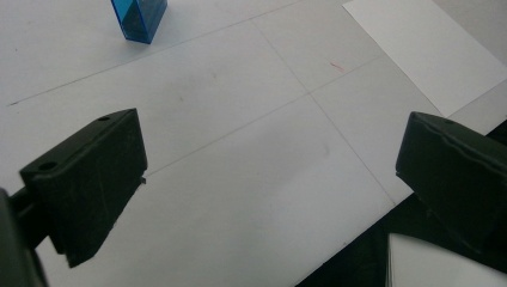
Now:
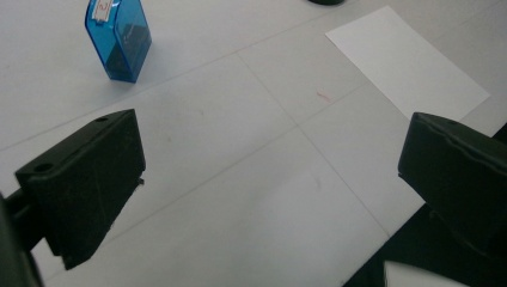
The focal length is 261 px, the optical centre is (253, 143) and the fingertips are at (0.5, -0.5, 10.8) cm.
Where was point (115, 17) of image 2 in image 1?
out of view
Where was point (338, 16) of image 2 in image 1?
out of view
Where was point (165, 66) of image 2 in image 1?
[180, 29]
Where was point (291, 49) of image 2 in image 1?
[306, 19]
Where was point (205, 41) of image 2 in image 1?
[220, 6]
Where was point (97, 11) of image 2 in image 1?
out of view
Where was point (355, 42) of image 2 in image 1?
[373, 14]
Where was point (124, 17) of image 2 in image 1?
out of view
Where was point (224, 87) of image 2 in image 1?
[237, 52]
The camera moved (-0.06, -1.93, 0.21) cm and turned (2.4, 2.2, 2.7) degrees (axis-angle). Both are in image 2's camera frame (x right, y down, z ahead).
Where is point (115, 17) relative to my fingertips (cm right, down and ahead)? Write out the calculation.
Match in image 1: out of view, so can't triangulate
Depth: about 16.6 cm
Right of the camera: about -8.9 cm
Down from the camera: about -8.1 cm
From the fingertips = (right, down, depth) - fingertips = (-8.9, -8.1, 16.6) - (0.5, -0.5, 10.8) = (-9.4, -7.6, 5.8) cm
Between the fingers? no
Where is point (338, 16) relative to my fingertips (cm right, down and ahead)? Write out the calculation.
Match in image 1: out of view, so can't triangulate
Depth: about 28.7 cm
Right of the camera: about 9.5 cm
Down from the camera: about -14.2 cm
From the fingertips = (right, down, depth) - fingertips = (9.5, -14.2, 28.7) - (0.5, -0.5, 10.8) = (9.0, -13.7, 17.9) cm
Between the fingers? no
